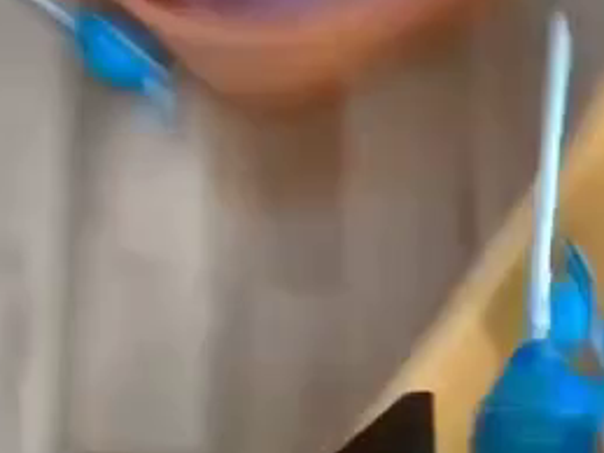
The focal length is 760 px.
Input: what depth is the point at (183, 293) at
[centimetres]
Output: 24.8
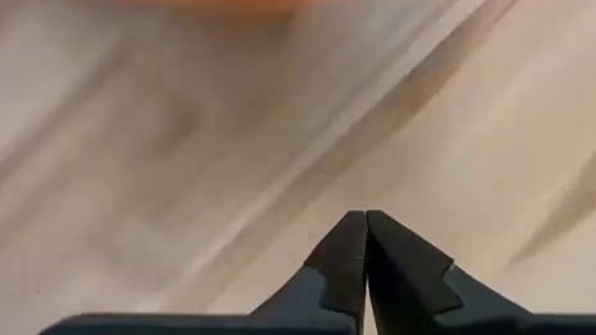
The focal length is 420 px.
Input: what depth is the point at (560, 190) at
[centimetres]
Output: 20.2
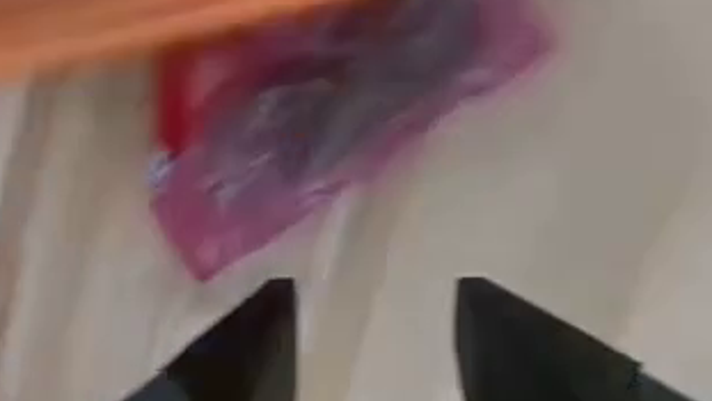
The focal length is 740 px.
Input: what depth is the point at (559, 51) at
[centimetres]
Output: 19.6
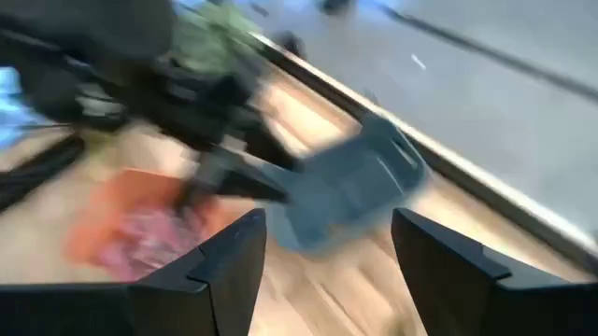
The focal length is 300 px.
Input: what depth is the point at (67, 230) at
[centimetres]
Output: 50.2
